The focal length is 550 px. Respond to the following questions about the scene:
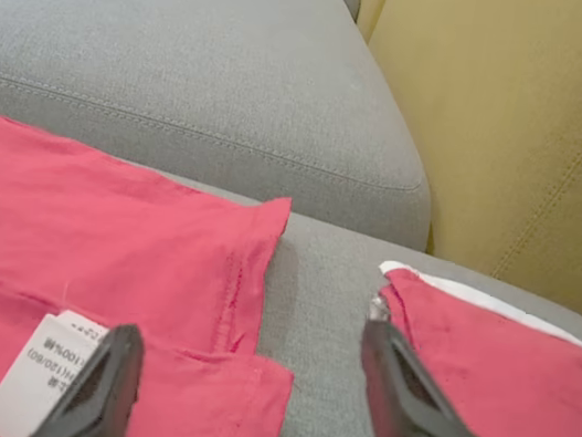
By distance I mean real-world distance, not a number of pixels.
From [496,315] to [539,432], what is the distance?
7.8cm

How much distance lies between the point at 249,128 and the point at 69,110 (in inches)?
6.11

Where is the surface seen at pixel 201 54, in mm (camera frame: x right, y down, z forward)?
(-89, -160, 558)

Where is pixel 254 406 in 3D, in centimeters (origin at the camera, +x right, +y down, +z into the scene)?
(-1.1, 5.8, 16.3)

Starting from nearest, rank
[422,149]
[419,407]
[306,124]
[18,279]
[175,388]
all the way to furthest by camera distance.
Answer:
1. [419,407]
2. [175,388]
3. [18,279]
4. [306,124]
5. [422,149]

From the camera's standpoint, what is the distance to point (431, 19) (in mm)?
919

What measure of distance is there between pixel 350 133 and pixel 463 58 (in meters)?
0.234

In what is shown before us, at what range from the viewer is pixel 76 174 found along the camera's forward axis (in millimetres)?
274

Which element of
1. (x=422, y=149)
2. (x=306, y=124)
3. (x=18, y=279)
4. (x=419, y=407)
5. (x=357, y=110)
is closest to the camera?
(x=419, y=407)

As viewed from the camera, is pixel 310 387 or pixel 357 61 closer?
pixel 310 387

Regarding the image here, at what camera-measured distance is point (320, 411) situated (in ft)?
0.638

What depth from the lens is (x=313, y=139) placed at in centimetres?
52.0

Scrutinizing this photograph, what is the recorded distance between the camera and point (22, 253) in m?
0.202

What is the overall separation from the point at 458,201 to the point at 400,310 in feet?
1.213

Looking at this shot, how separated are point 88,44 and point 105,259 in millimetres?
355

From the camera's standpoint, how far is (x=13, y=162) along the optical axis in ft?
0.859

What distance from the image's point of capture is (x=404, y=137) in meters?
0.623

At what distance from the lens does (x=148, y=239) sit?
23.0cm

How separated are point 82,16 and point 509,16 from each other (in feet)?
1.421

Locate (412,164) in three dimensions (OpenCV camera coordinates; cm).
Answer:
(12.1, -5.3, 57.3)

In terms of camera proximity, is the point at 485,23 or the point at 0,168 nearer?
the point at 0,168

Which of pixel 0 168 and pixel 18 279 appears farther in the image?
pixel 0 168

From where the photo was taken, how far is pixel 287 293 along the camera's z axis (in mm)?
251
